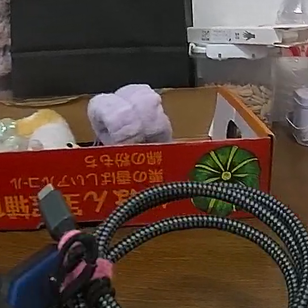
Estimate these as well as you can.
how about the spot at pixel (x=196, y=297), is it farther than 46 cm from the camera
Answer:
no
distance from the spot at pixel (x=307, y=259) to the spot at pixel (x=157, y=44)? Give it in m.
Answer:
0.431
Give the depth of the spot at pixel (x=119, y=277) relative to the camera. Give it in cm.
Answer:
27.3
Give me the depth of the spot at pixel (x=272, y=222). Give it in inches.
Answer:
5.7
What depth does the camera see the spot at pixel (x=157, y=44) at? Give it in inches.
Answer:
20.5
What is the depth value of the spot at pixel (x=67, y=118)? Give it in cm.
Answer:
53.1
